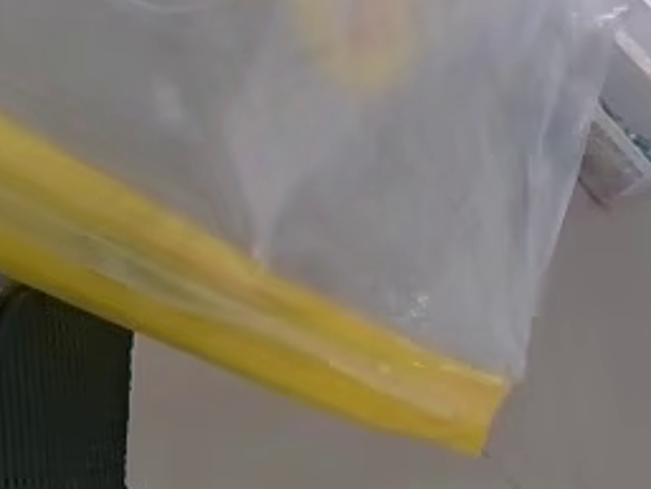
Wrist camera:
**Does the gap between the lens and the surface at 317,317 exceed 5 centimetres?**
Yes

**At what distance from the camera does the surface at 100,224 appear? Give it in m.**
0.083

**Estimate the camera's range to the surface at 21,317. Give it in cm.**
8.0

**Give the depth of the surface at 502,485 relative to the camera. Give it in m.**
0.211

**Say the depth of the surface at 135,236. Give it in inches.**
3.4

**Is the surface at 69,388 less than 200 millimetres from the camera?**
Yes

